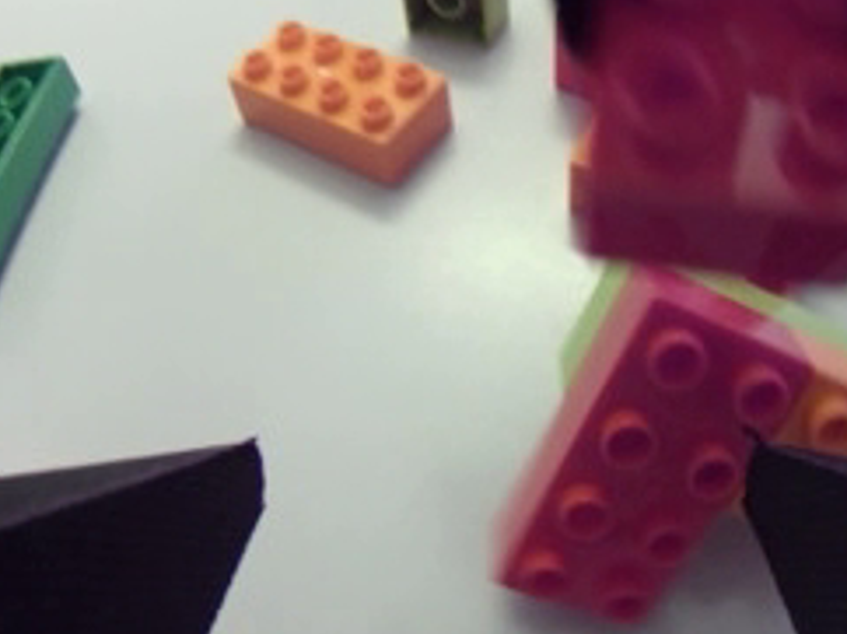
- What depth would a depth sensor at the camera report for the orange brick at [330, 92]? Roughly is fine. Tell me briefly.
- Relative to the camera, the orange brick at [330, 92] sits at a depth of 224 mm.
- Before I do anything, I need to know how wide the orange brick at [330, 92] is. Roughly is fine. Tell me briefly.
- Side to side, the width of the orange brick at [330, 92] is about 34 mm.
